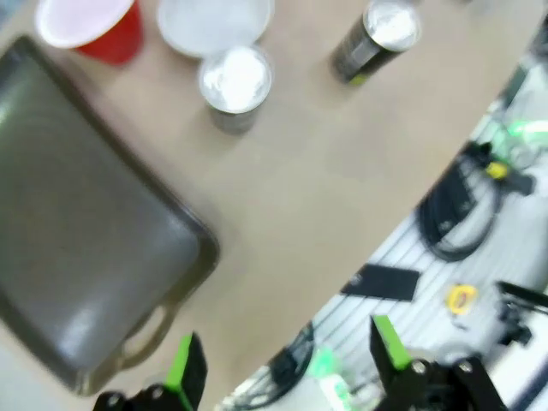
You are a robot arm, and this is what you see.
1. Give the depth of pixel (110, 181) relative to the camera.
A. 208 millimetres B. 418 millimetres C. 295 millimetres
C. 295 millimetres
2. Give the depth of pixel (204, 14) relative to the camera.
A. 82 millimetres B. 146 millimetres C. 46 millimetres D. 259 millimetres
D. 259 millimetres
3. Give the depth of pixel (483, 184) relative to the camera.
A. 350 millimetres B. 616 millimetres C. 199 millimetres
B. 616 millimetres
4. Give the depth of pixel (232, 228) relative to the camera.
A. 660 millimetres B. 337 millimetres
B. 337 millimetres
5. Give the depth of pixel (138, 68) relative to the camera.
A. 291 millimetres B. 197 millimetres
A. 291 millimetres
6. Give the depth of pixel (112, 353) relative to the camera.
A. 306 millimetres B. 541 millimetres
A. 306 millimetres
